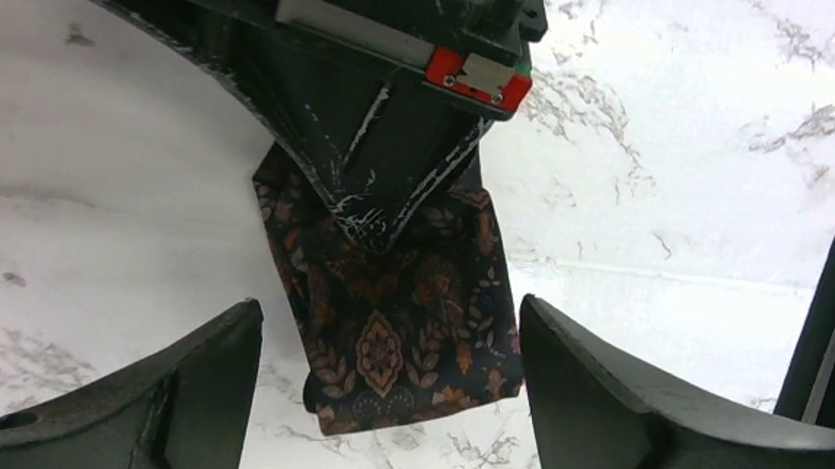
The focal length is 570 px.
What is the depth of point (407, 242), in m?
0.182
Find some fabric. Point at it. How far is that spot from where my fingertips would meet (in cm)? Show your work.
Where the fingertips would meet: at (389, 312), depth ~ 14.9 cm
Fabric: at (407, 329), depth ~ 17.4 cm
Ahead = object depth - fingertip depth = 17.4 - 14.9 = 2.5 cm
Right of the fingertips ~ 0.5 cm
Down from the fingertips ~ 0.8 cm
Straight-line distance = sqrt(ahead**2 + right**2 + down**2) = sqrt(2.5**2 + 0.5**2 + 0.8**2) = 2.7 cm
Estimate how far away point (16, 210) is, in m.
0.189
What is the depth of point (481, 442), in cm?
23.8
